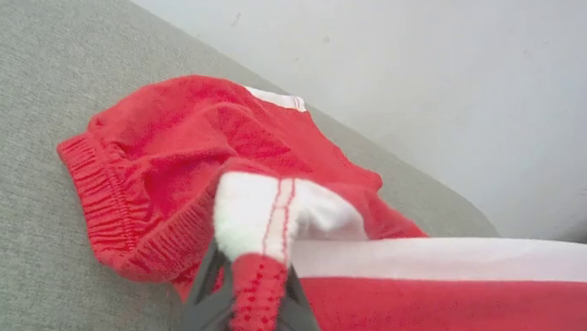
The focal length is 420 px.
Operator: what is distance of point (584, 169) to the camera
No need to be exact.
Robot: 926 mm.
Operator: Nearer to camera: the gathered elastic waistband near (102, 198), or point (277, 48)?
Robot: The gathered elastic waistband near (102, 198).
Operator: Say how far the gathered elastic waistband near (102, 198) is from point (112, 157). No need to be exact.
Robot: 20 mm.
